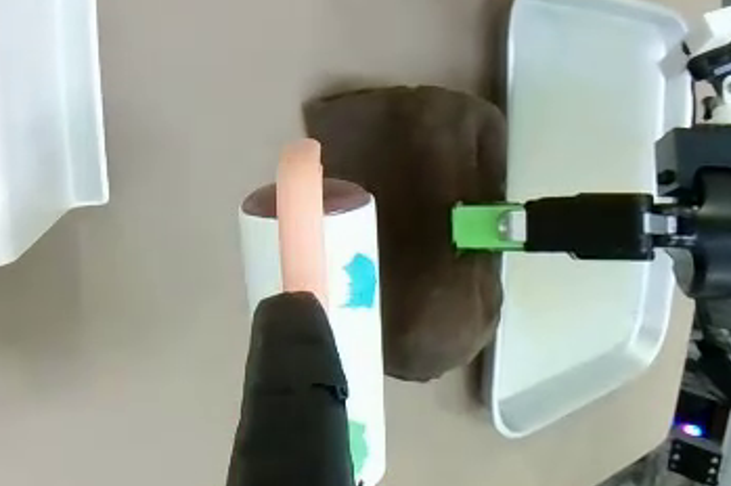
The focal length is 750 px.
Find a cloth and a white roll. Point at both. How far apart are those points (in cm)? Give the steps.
Cloth: at (422, 147), depth: about 37.1 cm
White roll: at (352, 216), depth: about 21.0 cm
Difference across the image: about 8.5 cm
Depth difference = 37.1 - 21.0 = 16.1 cm
Distance = sqrt(difference across the image^2 + depth difference^2) = sqrt(8.5^2 + 16.1^2) = 18.2 cm
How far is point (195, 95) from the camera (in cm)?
38.0
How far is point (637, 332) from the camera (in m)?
0.747
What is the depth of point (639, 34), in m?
0.611
